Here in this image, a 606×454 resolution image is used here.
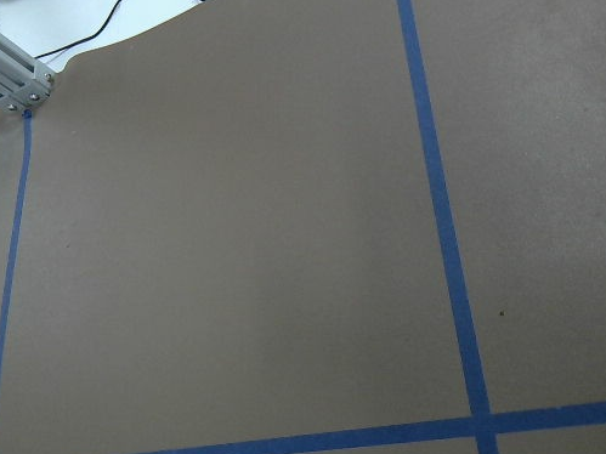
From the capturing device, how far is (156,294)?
42.7 centimetres

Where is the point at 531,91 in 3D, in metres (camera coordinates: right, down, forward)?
(0.140, -0.083, 0.354)

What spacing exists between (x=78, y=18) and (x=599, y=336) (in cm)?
79.9

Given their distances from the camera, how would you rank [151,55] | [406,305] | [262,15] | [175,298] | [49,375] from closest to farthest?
[406,305] < [175,298] < [49,375] < [262,15] < [151,55]

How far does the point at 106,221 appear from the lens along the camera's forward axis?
48.0cm

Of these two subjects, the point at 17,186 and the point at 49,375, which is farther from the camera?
the point at 17,186

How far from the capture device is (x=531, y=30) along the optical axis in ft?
1.213

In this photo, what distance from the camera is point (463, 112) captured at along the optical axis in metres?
0.369

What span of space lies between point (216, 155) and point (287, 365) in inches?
7.22

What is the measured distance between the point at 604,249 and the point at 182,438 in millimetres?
282

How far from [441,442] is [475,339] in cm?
5.9

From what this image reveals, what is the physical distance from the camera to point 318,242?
0.381m

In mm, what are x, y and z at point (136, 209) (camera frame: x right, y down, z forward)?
(-141, -15, 469)

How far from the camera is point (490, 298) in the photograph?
320 mm

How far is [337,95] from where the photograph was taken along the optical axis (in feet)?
1.377

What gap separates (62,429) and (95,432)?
0.115 ft

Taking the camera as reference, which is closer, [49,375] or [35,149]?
[49,375]

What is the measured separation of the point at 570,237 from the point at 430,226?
0.077 metres

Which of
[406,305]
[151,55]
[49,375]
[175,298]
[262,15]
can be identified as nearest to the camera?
[406,305]

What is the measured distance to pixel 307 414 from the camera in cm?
34.0

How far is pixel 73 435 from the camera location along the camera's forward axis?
411mm

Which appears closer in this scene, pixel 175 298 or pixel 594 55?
pixel 594 55

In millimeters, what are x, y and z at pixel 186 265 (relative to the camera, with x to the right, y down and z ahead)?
(-89, 29, 423)
